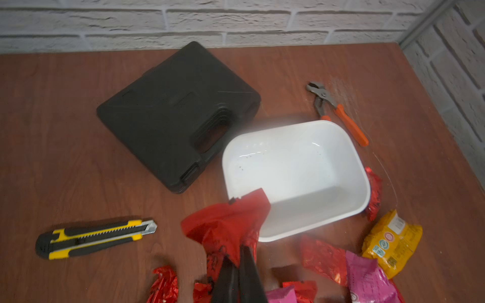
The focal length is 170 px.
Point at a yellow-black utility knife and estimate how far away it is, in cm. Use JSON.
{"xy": [63, 243], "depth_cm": 25.9}
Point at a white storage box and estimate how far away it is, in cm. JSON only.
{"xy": [300, 160], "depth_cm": 36.1}
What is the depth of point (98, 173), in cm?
31.1
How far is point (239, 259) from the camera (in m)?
0.078
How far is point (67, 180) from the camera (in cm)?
30.3
